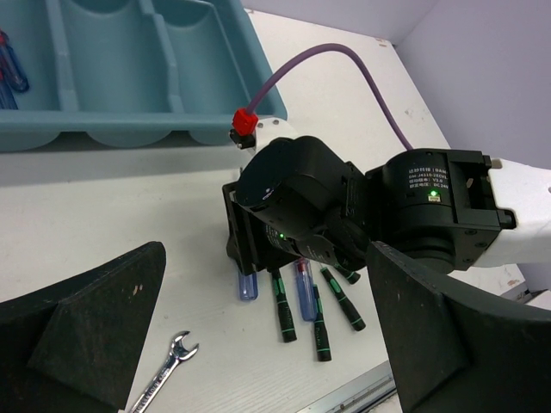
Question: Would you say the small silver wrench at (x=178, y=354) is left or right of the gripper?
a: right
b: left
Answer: b

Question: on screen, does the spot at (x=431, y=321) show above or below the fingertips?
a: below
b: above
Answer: a

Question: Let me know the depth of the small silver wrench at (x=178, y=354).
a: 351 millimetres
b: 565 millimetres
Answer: a

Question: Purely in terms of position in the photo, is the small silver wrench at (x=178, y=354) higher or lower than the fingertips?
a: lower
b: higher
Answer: a

